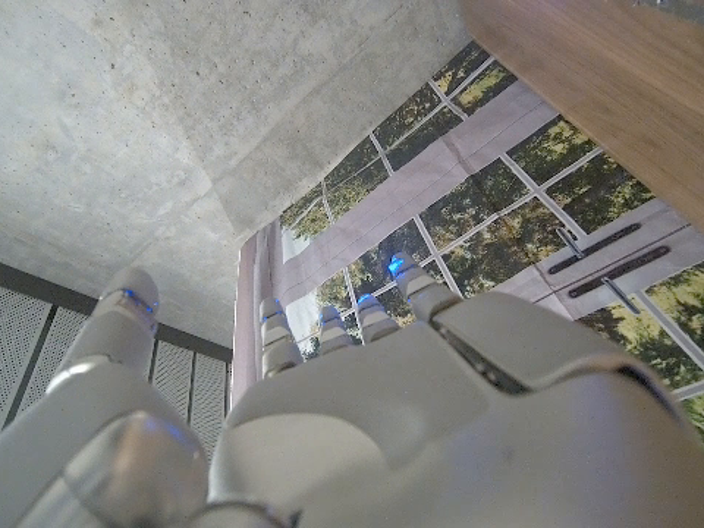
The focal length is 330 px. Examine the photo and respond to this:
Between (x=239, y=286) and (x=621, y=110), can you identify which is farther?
(x=239, y=286)

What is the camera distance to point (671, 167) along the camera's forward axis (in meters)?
0.448

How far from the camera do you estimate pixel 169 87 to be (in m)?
0.798

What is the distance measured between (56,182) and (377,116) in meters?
0.949

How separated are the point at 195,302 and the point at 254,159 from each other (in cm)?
68.8

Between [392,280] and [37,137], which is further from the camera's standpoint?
[37,137]

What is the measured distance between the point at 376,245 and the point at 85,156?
83.1 cm

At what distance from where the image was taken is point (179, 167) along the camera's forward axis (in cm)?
94.0

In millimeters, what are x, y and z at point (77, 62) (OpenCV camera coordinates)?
(-638, -429, 716)

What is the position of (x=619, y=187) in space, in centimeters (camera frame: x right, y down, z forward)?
(40.5, -10.7, 54.2)

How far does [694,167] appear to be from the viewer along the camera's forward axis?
411 mm

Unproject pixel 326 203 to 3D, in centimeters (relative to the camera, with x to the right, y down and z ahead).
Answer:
(-7.9, -16.3, 96.1)

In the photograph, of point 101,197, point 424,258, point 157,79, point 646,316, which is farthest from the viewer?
point 101,197

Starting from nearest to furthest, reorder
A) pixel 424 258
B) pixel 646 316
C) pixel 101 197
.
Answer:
pixel 646 316, pixel 424 258, pixel 101 197

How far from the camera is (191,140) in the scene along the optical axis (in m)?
0.897

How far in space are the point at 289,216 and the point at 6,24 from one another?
74.0cm

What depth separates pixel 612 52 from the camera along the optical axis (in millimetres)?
434

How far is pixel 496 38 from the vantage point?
0.732m

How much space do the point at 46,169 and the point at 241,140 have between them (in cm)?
54.3

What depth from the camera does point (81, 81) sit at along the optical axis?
2.429 feet

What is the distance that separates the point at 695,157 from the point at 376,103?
714 mm

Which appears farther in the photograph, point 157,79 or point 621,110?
point 157,79

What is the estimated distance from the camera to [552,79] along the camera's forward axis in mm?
604
